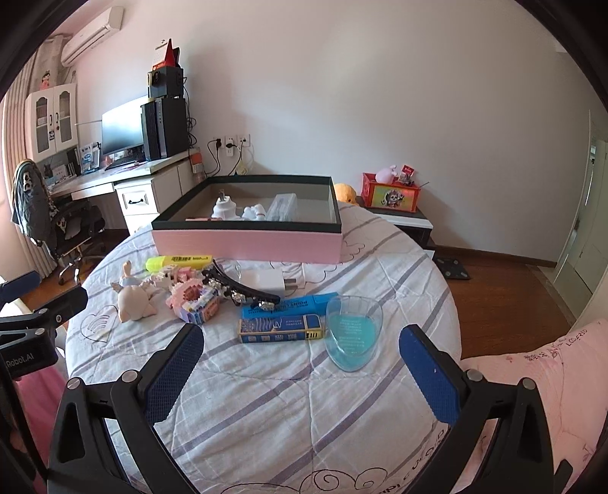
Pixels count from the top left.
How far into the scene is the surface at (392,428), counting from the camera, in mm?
132 mm

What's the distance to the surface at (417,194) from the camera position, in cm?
121.0 cm

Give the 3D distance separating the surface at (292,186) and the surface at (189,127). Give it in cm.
128.2 cm

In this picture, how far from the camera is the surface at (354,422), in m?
0.140 m

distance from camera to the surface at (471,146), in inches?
45.4 in

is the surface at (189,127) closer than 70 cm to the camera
No

